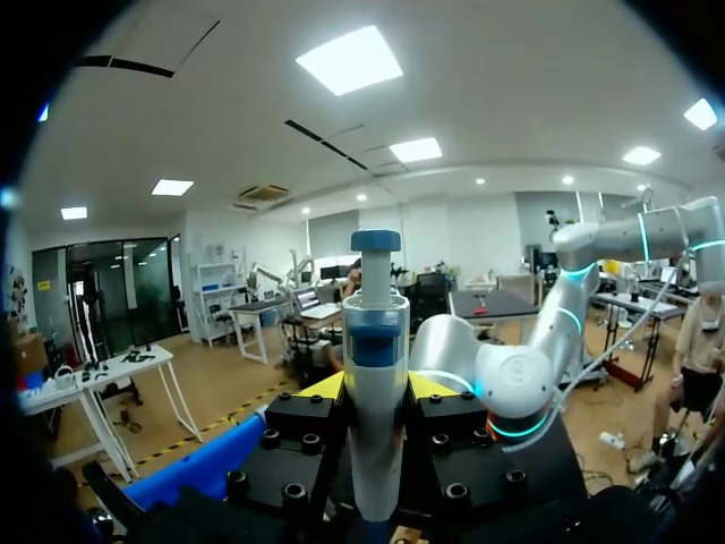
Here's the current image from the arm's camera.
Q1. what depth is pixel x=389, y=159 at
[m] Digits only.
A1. 3.09

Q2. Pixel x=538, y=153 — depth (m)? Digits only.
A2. 2.49

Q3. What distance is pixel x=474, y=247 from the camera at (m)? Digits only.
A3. 4.82

